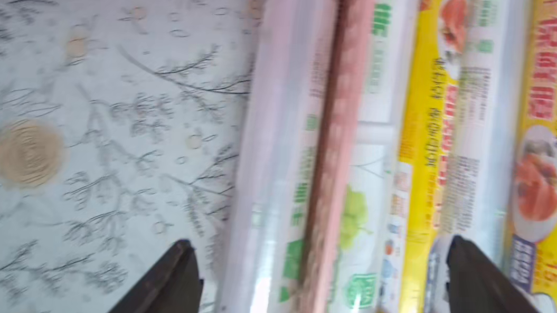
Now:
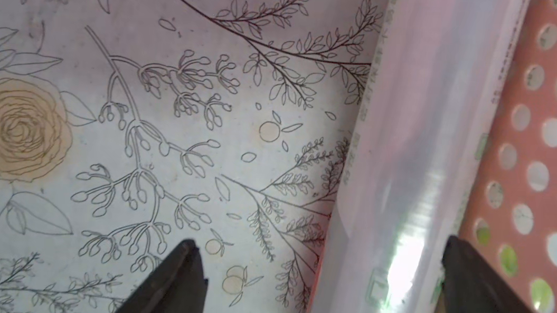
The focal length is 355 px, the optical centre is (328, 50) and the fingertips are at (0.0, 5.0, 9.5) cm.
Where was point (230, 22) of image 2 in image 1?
[167, 74]
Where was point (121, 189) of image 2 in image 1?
[95, 188]
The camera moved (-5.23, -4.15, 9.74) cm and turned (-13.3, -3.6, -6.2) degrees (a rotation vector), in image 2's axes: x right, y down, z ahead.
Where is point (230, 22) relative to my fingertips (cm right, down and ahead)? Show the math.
In image 1: (167, 74)
Lens distortion: small, but non-square pixels can throw off triangulation
Estimated depth ≈ 14.3 cm
Right of the camera = (x - centre x) × depth / focal length = (230 - 328) × 14.3 / 355 = -3.9 cm
Down from the camera = (y - centre y) × depth / focal length = (22 - 50) × 14.3 / 355 = -1.1 cm
Offset = (right, down, depth) - fingertips = (-3.9, -1.1, 14.3) - (0.0, 5.0, 9.5) = (-3.9, -6.1, 4.8) cm
Between the fingers? no
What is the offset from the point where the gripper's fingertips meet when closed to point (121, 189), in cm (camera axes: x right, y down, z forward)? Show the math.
In image 1: (95, 188)
Lens distortion: small
With the camera's turn undone = (95, 188) rotated by (13.3, 3.6, 6.2) degrees = (128, 74)
Disparity in y = 74 - 189 = -115 px
Pixels from centre = 74 - 50 = 24 px
Depth = (focal length × move down - pixels from centre × move ahead) / disparity = (355 × (-4.15) - 24 × 9.74) / (-115) = (-1473.25 - 233.76) / (-115) = -1707.01 / (-115) = 14.8 cm
Right of the camera ≈ -8.6 cm
Down from the camera ≈ 5.4 cm
Offset = (right, down, depth) - fingertips = (-8.6, 5.4, 14.8) - (0.0, 5.0, 9.5) = (-8.6, 0.4, 5.3) cm
Between the fingers? no
